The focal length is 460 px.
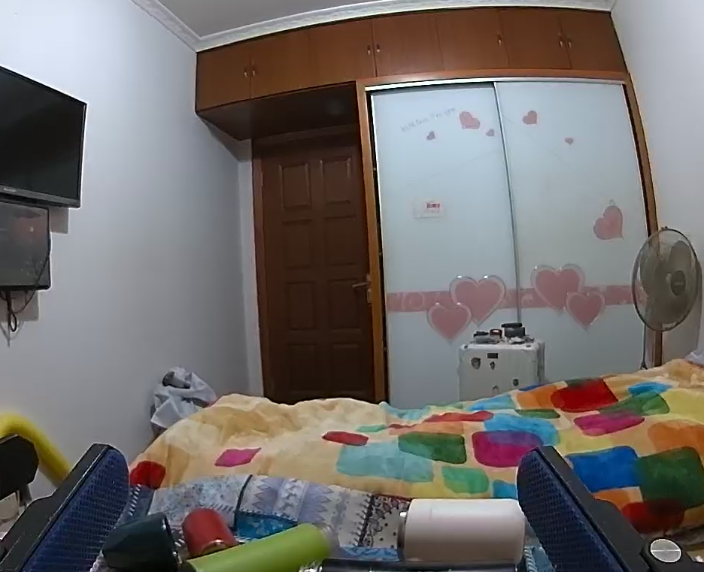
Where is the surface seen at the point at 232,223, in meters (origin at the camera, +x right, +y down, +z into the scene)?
(-0.797, -0.425, 3.033)

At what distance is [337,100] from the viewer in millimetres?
2610

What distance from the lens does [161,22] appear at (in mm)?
2163

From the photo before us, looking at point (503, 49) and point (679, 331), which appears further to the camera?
point (503, 49)

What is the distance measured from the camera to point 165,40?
2.225m

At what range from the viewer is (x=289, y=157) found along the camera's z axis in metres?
3.122

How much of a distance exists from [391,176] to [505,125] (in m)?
0.672

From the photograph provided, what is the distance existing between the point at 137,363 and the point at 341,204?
1.676m

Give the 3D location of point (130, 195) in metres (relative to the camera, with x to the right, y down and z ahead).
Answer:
(-1.010, -0.433, 1.950)

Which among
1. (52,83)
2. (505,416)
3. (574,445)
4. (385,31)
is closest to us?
(574,445)

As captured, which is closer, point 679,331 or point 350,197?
point 679,331

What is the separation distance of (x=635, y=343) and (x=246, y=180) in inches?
105.00

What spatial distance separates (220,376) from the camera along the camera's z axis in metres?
2.692

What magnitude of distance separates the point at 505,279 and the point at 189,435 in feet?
5.731

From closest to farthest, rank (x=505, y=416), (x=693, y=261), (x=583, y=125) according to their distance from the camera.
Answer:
(x=505, y=416), (x=693, y=261), (x=583, y=125)

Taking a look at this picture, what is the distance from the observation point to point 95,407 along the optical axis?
1591mm

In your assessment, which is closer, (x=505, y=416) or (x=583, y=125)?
(x=505, y=416)

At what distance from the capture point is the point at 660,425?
843 mm

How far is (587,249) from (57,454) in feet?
8.202

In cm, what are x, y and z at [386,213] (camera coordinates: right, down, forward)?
(17.8, -37.4, 239.6)

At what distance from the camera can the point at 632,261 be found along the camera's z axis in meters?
2.097

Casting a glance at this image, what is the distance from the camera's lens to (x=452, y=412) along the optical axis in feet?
3.795

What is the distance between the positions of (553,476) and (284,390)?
3.120 m
